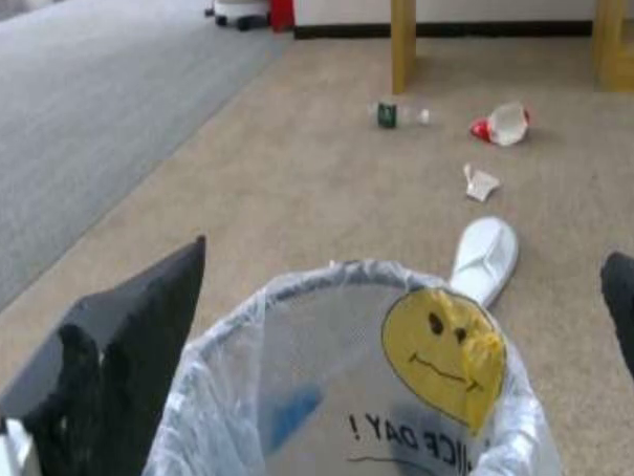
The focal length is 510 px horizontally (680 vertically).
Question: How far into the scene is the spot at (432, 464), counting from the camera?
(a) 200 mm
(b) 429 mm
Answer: (b)

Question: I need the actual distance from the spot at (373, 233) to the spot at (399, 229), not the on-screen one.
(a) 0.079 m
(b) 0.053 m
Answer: (b)

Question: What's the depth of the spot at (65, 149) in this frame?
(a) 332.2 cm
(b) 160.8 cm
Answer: (b)

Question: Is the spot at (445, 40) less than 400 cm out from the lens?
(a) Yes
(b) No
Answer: (a)

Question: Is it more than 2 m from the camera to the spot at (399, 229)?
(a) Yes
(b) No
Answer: (b)

